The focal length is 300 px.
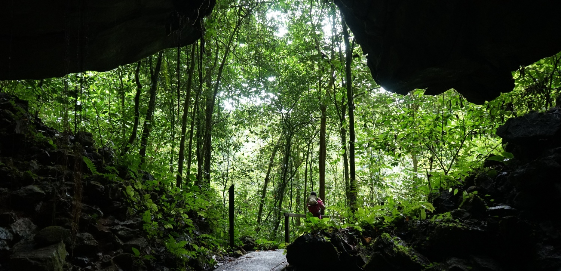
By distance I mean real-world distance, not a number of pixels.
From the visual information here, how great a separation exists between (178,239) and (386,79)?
545cm

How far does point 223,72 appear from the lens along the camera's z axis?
1262 centimetres

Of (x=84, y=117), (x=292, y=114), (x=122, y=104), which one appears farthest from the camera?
(x=292, y=114)

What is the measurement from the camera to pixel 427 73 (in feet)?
18.3

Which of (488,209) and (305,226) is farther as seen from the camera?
(305,226)

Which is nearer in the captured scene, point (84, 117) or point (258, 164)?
point (84, 117)

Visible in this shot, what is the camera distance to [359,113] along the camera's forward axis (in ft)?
30.8

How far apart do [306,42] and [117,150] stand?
8.27 meters

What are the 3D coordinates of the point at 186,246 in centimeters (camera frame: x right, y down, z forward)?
(-205, 241, 640)

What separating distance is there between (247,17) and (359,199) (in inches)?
272

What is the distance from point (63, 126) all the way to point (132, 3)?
2.25 meters

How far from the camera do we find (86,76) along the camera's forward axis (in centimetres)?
640

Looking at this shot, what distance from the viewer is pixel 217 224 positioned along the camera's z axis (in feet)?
27.2

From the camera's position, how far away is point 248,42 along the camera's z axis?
10852 mm

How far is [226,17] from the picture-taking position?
8508mm

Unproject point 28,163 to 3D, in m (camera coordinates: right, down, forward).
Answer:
(-4.28, 0.47, 5.02)

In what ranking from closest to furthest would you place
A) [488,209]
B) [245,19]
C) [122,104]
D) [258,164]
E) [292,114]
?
1. [488,209]
2. [122,104]
3. [245,19]
4. [292,114]
5. [258,164]

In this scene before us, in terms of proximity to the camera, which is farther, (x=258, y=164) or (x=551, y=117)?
(x=258, y=164)

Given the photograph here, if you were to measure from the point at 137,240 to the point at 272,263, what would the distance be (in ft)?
10.0

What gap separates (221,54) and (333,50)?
13.1 feet

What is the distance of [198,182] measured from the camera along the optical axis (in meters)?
9.46

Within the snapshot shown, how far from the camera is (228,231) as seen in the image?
32.0 ft

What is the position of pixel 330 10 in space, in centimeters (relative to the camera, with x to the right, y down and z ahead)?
(161, -408, 962)
